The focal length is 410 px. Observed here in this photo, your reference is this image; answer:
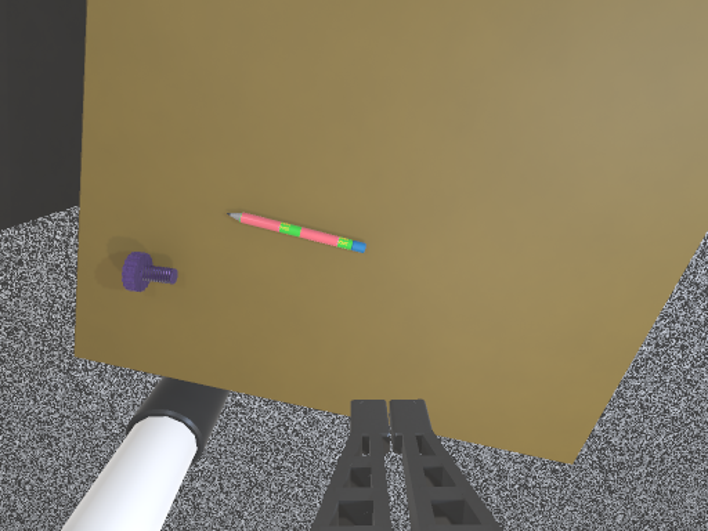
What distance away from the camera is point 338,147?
14.80 inches

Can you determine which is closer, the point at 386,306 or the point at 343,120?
the point at 343,120

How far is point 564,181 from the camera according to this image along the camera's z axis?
386 mm

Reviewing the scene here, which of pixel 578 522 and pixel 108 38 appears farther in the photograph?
pixel 578 522

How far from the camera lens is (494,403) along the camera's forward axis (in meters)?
0.473

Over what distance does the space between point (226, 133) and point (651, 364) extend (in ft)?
5.625

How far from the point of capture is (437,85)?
358 millimetres

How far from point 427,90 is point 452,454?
1605mm

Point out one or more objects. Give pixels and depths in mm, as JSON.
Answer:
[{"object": "pen", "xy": [299, 231], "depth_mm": 393}, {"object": "bolt", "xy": [144, 271], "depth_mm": 391}]

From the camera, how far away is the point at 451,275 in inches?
16.50

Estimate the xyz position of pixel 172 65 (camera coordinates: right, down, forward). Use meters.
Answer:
(-0.157, -0.172, 0.353)

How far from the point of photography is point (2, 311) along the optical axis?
1426mm

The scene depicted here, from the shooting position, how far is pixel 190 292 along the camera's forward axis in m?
0.426

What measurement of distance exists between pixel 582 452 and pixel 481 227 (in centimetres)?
166.2

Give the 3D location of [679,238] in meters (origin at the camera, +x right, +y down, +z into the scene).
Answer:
(0.322, -0.027, 0.405)

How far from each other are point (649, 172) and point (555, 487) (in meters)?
1.749

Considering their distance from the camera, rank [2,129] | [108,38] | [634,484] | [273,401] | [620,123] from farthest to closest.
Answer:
[634,484] → [273,401] → [2,129] → [620,123] → [108,38]

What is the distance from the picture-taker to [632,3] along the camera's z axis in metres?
0.337
